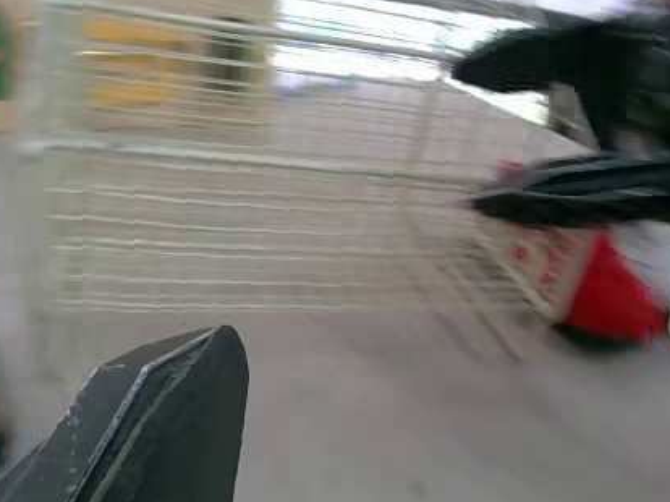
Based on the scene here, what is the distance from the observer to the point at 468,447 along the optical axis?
0.282m

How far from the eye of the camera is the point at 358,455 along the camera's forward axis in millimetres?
268

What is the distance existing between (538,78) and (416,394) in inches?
6.22

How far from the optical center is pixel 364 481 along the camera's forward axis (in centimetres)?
25.4

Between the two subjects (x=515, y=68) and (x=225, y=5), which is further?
(x=225, y=5)

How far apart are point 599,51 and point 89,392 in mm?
256

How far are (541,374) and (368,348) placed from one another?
3.84 inches

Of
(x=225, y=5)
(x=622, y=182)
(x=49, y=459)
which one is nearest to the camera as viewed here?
(x=49, y=459)

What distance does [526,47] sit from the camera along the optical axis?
0.271m

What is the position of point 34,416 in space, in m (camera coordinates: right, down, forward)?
(-0.118, 0.066, 0.260)

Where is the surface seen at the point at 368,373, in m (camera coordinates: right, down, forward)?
(0.017, 0.062, 0.324)

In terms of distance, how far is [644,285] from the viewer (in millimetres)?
387

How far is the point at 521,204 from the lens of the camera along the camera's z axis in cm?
23.1

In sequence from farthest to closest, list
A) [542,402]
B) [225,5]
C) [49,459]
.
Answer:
[225,5], [542,402], [49,459]

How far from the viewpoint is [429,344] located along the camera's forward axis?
356mm

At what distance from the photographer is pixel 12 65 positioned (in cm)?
49.8

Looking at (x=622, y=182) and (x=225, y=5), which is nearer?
(x=622, y=182)

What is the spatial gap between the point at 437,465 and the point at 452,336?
0.111m

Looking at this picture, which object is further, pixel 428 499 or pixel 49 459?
pixel 428 499

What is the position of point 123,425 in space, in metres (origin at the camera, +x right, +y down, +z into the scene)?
(-0.021, 0.018, 0.066)

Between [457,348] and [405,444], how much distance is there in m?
0.091

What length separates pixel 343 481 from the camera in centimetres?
25.3

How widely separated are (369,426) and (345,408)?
0.015 meters
